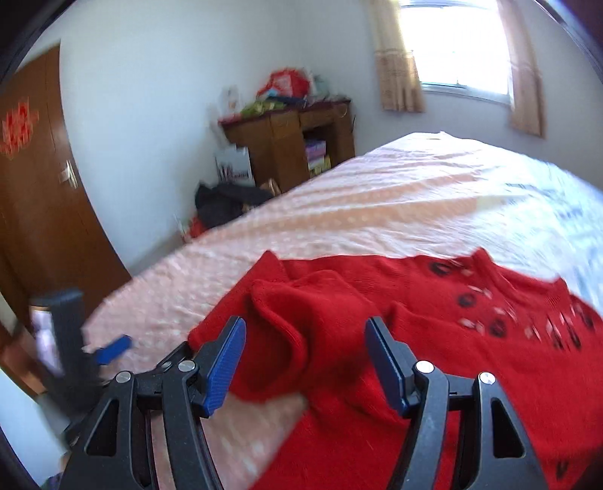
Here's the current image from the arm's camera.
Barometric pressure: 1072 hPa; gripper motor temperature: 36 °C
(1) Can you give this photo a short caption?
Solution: A red garment lies spread out on a bed in front of two black and blue grippers.
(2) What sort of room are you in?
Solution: A bedroom
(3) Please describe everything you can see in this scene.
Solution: A red long-sleeved top with dark and pale decorations near its neckline is laid on a bed with a pale cover, and black gripper fingers with blue tips reach in from the bottom. Behind the bed there's a brown wooden desk with assorted items piled on it, and a bright window with beige curtains. On the left is a brown door with a red decoration on it.
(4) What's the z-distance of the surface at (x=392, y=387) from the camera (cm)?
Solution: 6.9 centimetres
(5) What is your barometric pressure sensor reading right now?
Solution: My barometric pressure sensor reads 1072 hPa.
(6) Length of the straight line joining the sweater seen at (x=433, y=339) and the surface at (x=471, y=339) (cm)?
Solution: 3.8 centimetres
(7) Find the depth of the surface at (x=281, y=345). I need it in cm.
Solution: 15.5 centimetres
